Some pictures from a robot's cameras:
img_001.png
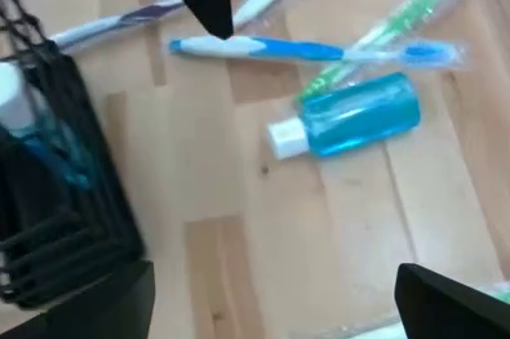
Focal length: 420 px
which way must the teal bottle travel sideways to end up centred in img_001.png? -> Left
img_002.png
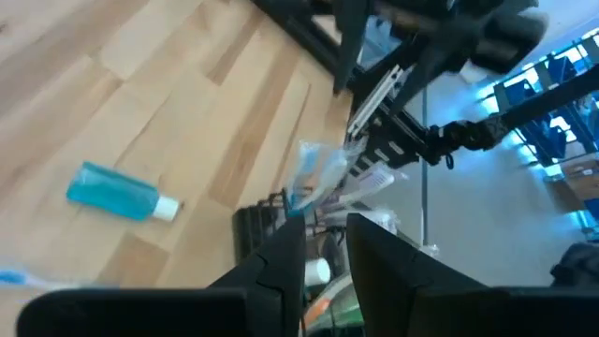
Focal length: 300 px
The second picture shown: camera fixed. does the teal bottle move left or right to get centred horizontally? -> Right
